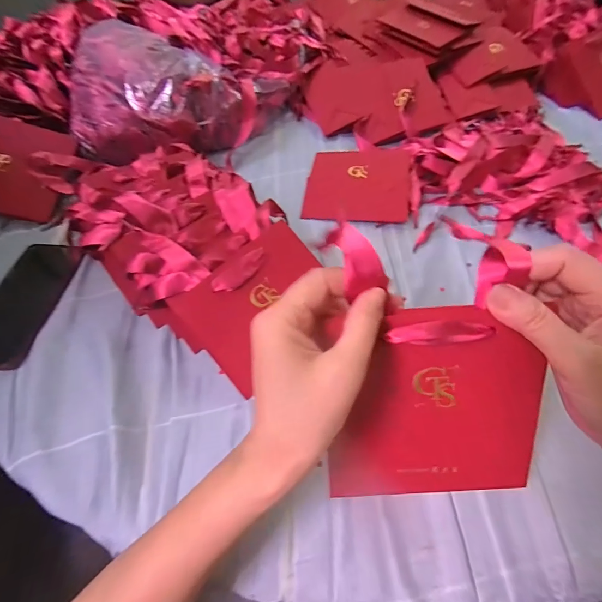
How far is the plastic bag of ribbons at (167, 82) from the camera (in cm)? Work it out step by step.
Endpoints: (70, 93), (241, 94)
True span: about 27.3 cm
Span in pixels = sqrt((241 - 70)^2 + (94 - 93)^2) = 171 px
Focal length: about 340 px
Distance from the camera = focal length * true span / span in pixels = 340 * 27.3 / 171 = 54.3 cm
